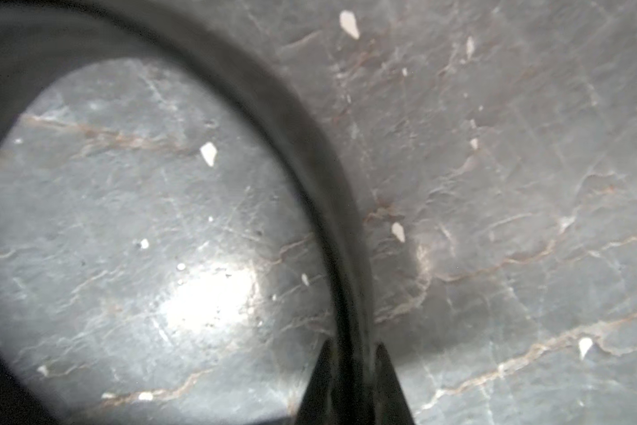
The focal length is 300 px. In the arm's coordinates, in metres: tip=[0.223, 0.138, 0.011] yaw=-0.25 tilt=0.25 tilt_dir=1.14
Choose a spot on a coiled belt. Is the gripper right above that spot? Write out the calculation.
Coiled belt: at (311, 156)
Where the gripper would land: (363, 342)
Error right in the image ≈ -0.016 m
Error up in the image ≈ 0.058 m
Image right, in the arm's axes = (cos(yaw), sin(yaw)) = (cos(-0.25), sin(-0.25)) = (0.969, -0.247)
Image up, in the arm's axes = (-sin(yaw), cos(yaw)) = (0.247, 0.969)
Move = error right · image right + error up · image up = -0.016 · (0.969, -0.247) + 0.058 · (0.247, 0.969) = (-0.001, 0.060) m
Target = tip + move = (0.223, 0.138) + (-0.001, 0.060) = (0.222, 0.198) m
Length of the move = √((-0.001)² + 0.060²) = 0.060 m
Lined up (within 0.02 m)? 0.060 ≥ 0.02, so no
